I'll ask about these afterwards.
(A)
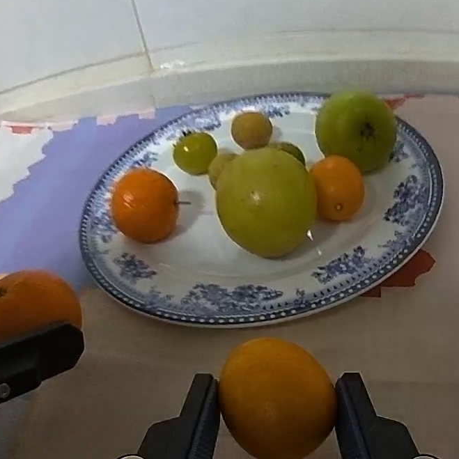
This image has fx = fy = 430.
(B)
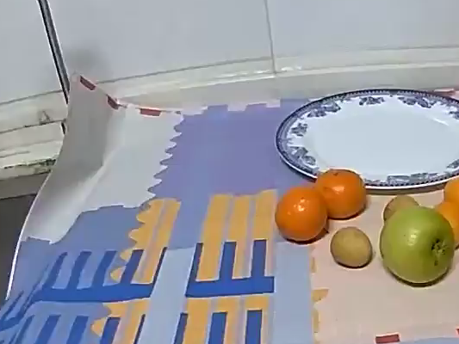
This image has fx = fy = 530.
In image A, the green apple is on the right.
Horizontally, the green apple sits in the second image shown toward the right.
